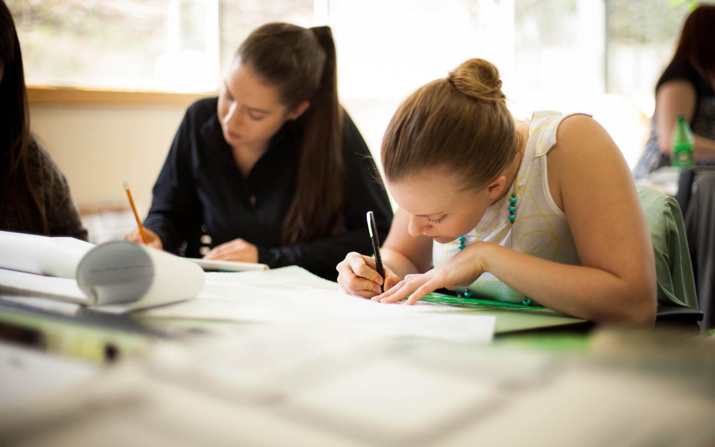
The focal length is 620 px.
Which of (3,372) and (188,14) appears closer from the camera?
(3,372)

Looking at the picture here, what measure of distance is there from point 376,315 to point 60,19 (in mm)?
2776

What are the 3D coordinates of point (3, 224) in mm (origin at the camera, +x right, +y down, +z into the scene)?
(-747, 2, 1301)

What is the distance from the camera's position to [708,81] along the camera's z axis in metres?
2.66

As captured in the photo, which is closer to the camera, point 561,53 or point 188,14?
point 188,14

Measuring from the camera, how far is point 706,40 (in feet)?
8.75

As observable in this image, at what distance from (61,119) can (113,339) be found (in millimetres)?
2476

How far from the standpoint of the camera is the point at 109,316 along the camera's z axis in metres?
0.65

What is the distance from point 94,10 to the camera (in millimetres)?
3029

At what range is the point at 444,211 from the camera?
93 cm

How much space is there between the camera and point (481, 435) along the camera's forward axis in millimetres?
357

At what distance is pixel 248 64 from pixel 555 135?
79cm

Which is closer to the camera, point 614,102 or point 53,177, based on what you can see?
point 53,177

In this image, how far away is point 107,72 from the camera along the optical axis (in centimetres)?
310

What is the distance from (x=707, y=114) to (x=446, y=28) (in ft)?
8.17

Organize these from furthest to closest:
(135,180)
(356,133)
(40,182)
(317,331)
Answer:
(135,180), (356,133), (40,182), (317,331)

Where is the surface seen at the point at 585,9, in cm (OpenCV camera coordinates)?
(213, -200, 575)

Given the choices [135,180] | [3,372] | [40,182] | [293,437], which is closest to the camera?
[293,437]

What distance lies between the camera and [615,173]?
912 mm

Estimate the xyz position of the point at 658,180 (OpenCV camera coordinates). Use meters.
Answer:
(1.10, -0.16, 2.25)

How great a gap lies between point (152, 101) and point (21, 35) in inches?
24.3

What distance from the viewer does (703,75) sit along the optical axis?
2.66 meters

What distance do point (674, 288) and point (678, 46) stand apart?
2.14 meters
